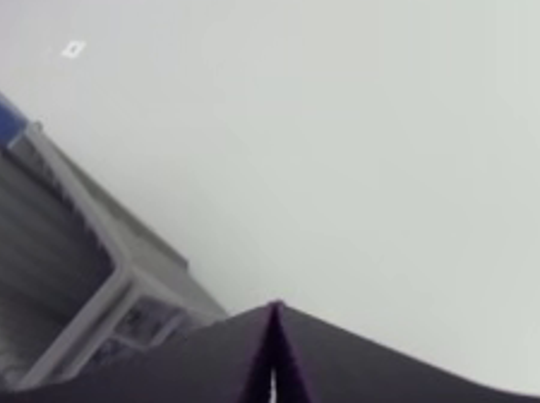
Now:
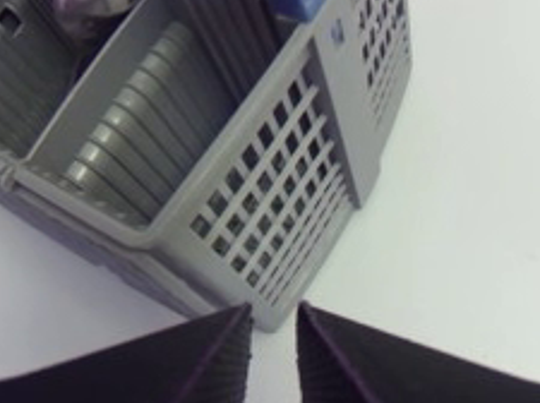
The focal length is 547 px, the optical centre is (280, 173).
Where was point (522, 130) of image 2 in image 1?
hidden
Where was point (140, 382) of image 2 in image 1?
on the gripper
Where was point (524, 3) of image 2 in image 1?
[440, 192]
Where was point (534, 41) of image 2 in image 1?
[446, 251]
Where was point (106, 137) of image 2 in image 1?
out of view
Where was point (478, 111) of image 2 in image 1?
hidden
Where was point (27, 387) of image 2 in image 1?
on the gripper
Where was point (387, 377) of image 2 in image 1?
on the gripper
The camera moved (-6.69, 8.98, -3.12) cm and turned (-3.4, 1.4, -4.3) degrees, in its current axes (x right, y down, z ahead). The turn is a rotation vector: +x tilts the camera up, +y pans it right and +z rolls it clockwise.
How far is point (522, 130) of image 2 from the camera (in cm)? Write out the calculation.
Match in image 1: hidden, so can't triangulate
Depth ~ 22.8 cm
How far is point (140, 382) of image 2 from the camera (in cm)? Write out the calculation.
Match in image 1: it moves with the camera, so can't triangulate
Depth ~ 5.8 cm
